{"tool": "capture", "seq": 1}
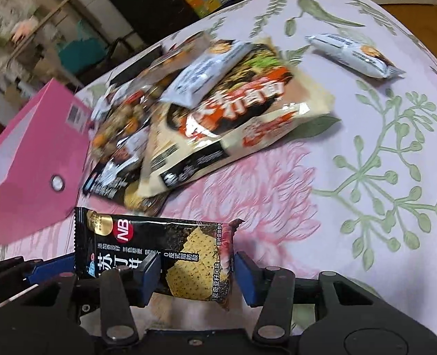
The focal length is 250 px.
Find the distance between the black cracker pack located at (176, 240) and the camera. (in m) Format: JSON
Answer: {"value_m": 0.148}
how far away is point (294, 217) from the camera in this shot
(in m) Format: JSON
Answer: {"value_m": 0.181}
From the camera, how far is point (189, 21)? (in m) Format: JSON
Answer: {"value_m": 1.403}
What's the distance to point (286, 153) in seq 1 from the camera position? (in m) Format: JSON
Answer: {"value_m": 0.207}
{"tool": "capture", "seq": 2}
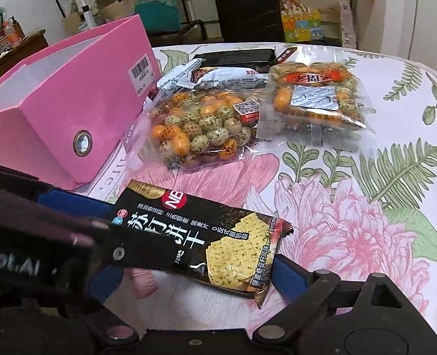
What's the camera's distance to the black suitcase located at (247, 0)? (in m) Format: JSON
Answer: {"value_m": 1.201}
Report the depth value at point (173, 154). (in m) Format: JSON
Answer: {"value_m": 0.202}
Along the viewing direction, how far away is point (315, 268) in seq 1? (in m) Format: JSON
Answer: {"value_m": 0.155}
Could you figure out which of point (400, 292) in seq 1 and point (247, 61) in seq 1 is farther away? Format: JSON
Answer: {"value": "point (247, 61) in seq 1"}
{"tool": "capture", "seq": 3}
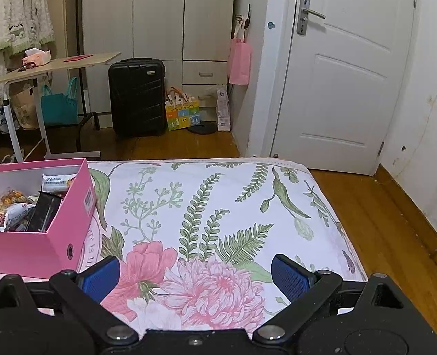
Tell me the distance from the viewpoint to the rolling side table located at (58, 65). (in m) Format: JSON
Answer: {"value_m": 0.895}
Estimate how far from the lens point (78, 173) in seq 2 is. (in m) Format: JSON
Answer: {"value_m": 0.215}
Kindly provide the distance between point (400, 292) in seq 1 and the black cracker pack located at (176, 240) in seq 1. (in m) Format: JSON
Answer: {"value_m": 0.152}
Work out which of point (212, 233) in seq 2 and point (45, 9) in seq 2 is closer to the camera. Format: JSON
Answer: {"value": "point (212, 233) in seq 2"}
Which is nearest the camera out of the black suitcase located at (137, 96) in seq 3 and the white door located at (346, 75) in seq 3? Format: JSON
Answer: {"value": "white door"}
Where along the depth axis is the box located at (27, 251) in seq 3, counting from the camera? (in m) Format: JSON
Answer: {"value_m": 0.284}
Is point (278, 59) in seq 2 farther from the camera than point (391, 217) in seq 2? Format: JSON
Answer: {"value": true}
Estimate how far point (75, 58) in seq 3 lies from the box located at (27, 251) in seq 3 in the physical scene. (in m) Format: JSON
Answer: {"value_m": 1.086}
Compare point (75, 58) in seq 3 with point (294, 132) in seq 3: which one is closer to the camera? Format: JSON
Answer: {"value": "point (75, 58) in seq 3"}
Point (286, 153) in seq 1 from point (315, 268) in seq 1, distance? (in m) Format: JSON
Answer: {"value_m": 0.095}
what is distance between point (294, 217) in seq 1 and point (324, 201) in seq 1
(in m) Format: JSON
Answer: {"value_m": 0.026}
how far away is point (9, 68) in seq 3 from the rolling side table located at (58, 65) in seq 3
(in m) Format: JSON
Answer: {"value_m": 0.720}
